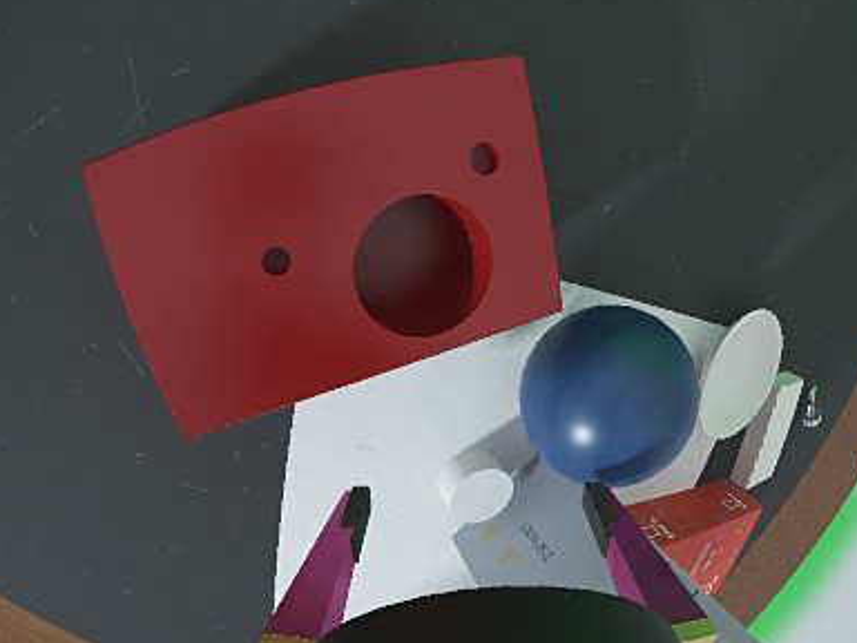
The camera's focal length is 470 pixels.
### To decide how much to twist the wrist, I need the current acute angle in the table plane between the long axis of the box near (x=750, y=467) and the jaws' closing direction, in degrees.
88

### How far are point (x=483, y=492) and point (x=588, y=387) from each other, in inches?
2.9

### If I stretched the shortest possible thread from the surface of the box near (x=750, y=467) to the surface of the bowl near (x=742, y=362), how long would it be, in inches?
0.5

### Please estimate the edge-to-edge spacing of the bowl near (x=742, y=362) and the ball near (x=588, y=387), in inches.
2.0

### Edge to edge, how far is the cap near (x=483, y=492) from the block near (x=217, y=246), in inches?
2.8

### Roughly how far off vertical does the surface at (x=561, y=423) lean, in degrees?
23

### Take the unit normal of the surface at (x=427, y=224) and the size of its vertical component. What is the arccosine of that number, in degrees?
0

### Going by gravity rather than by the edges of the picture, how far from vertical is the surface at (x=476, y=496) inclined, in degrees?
90

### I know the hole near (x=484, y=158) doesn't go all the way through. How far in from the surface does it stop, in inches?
0.2

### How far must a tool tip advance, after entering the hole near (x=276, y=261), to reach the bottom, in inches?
0.2

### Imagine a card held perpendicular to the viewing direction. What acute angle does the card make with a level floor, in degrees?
25

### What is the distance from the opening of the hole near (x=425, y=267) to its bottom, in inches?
1.0

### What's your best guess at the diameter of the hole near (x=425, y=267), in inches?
1.4

